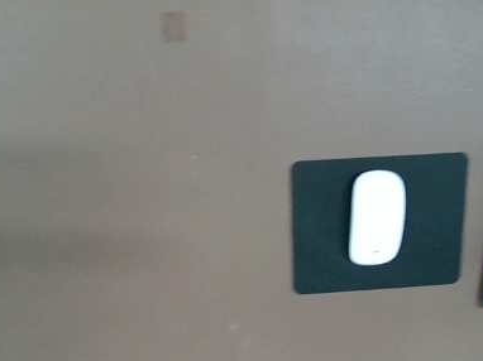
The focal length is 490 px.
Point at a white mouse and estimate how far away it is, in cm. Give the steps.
Location: (377, 193)
Endpoints: (375, 264), (380, 170)
Size in pixels = √((380 - 375)² + (264 - 170)²) = 94 px
True size ≈ 10.9 cm
Depth = focal length · true size / size in pixels = 490 · 10.9 / 94 = 56.8 cm
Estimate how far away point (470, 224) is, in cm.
58.1
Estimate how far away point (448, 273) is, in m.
0.60
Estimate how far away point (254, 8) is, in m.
0.50
